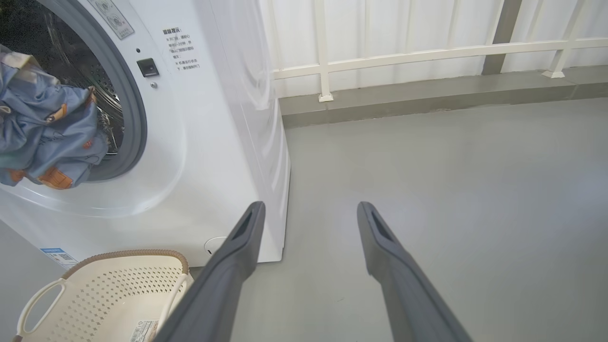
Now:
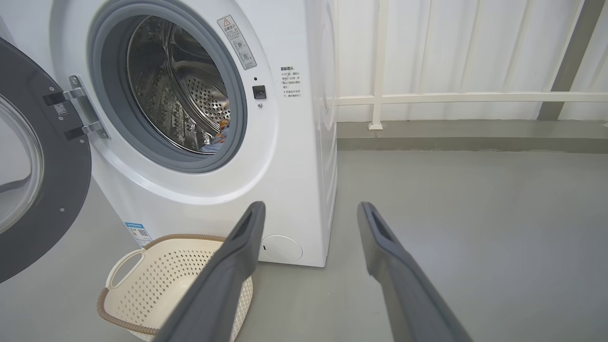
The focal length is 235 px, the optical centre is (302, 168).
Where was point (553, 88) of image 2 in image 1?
[494, 41]
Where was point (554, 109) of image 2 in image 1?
[496, 63]
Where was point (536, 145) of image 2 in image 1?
[482, 99]
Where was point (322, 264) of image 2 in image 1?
[278, 257]
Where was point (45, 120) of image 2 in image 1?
out of view
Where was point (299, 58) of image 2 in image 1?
[184, 16]
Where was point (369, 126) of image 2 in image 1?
[319, 98]
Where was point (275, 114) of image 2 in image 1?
[175, 95]
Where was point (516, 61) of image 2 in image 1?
[458, 15]
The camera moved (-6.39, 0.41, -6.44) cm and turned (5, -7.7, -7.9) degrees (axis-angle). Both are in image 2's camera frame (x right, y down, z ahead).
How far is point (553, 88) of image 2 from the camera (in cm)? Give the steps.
In image 1: (494, 41)
Lens distortion: too large to triangulate
Depth by eye ≈ 94.4 cm
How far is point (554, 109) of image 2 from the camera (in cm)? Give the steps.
In image 1: (496, 63)
Lens distortion: too large to triangulate
Depth by eye ≈ 104.8 cm
